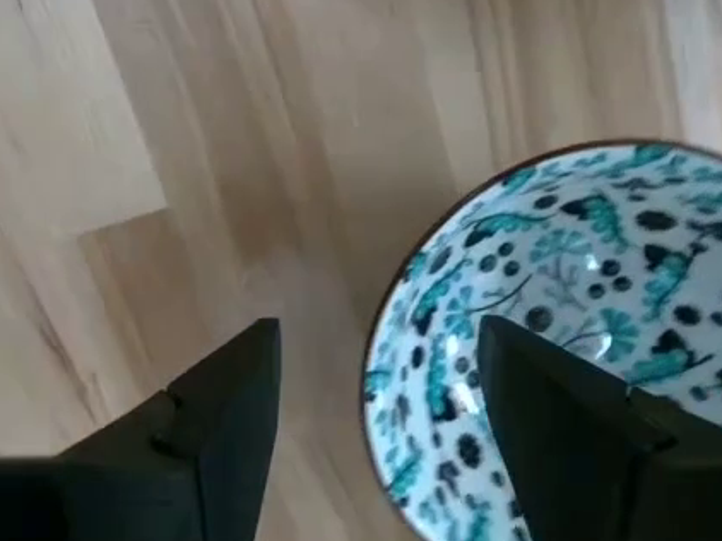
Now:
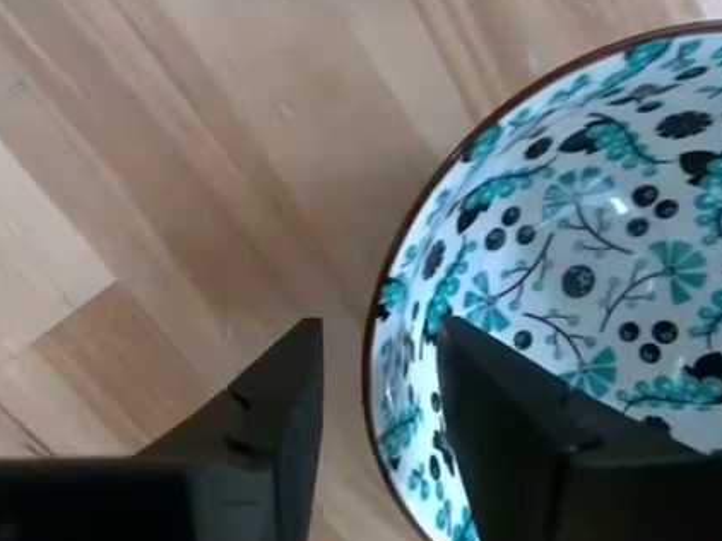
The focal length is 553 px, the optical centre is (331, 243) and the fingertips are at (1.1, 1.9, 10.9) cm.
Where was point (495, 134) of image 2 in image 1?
[530, 173]
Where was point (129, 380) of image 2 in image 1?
[148, 298]
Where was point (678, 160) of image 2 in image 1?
[643, 247]
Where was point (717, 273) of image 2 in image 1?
[644, 345]
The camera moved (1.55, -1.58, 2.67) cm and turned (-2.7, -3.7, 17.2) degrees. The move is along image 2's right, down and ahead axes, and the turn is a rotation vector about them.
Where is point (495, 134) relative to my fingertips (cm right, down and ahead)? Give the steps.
In image 1: (530, 173)
Lens distortion: small
Corrected for the turn = (530, 173) rotated by (2.7, 3.7, -17.2) degrees = (538, 81)
Disparity in y = 81 - 134 = -53 px
Pixels from centre = 81 - 243 = -162 px
Depth = (focal length * move down - pixels from centre * move ahead) / disparity = (553 * (-1.58) - (-162) * 2.67) / (-53) = (-873.74 - (-432.54)) / (-53) = -441.2 / (-53) = 8.3 cm
Right of the camera = (x - centre x) * depth / focal length = (495 - 331) * 8.3 / 553 = 2.5 cm
Down from the camera = (y - centre y) * depth / focal length = (134 - 243) * 8.3 / 553 = -1.6 cm
Offset = (right, down, depth) - fingertips = (2.5, -1.6, 8.3) - (1.1, 1.9, 10.9) = (1.4, -3.5, -2.6) cm
Between the fingers? no
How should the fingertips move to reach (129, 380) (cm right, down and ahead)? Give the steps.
In image 1: (148, 298)
Lens distortion: small
Corrected for the turn = (148, 298) rotated by (2.7, 3.7, -17.2) degrees = (207, 317)
Disparity in x = 207 - 129 = 78 px
Pixels from centre = 207 - 331 = -124 px
Depth = (focal length * move right - pixels from centre * move ahead) / disparity = (553 * 1.55 - (-124) * 2.67) / 78 = (857.15 - (-331.08)) / 78 = 1188.23 / 78 = 15.2 cm
Right of the camera = (x - centre x) * depth / focal length = (129 - 331) * 15.2 / 553 = -5.6 cm
Down from the camera = (y - centre y) * depth / focal length = (380 - 243) * 15.2 / 553 = 3.8 cm
Offset = (right, down, depth) - fingertips = (-5.6, 3.8, 15.2) - (1.1, 1.9, 10.9) = (-6.7, 1.9, 4.3) cm
Between the fingers? no
